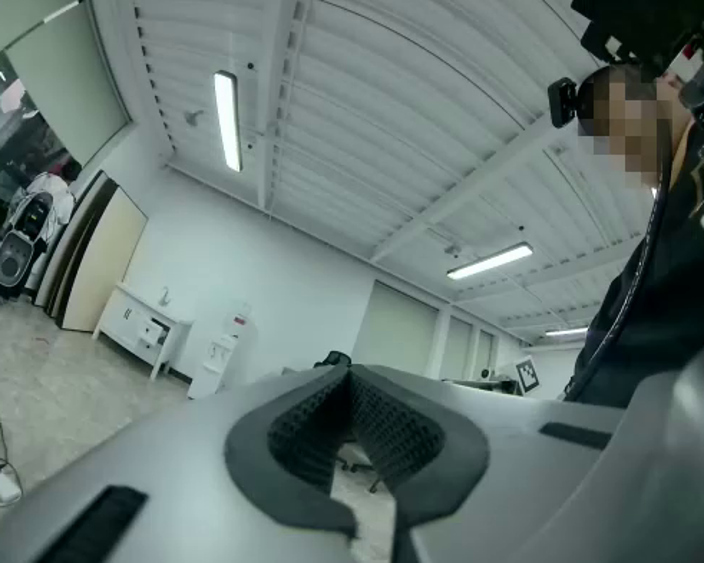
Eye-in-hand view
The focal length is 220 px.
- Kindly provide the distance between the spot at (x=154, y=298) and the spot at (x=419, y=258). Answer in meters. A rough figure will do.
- 4.1 metres
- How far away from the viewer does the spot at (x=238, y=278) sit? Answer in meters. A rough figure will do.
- 3.0 metres
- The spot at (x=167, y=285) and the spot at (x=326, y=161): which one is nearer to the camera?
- The spot at (x=326, y=161)
